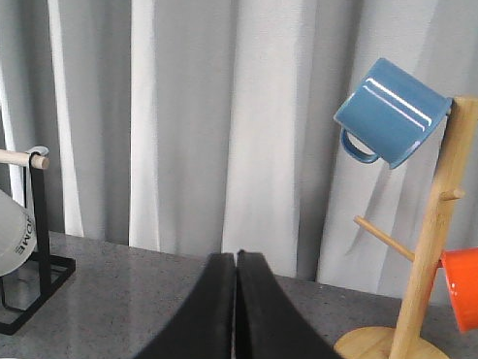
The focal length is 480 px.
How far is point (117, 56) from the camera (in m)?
0.630
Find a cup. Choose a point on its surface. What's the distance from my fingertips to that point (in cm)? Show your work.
Where the fingertips would meet: pixel (245, 303), depth ≈ 11.7 cm
Cup: pixel (393, 111), depth ≈ 37.3 cm
Ahead = object depth - fingertip depth = 37.3 - 11.7 = 25.6 cm
Right of the fingertips ≈ 12.2 cm
Down from the fingertips ≈ -7.9 cm
Straight-line distance = sqrt(ahead^2 + right^2 + down^2) = sqrt(25.6^2 + 12.2^2 + (-7.9)^2) = 29.4 cm
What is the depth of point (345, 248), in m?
0.607
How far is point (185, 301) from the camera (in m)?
0.094
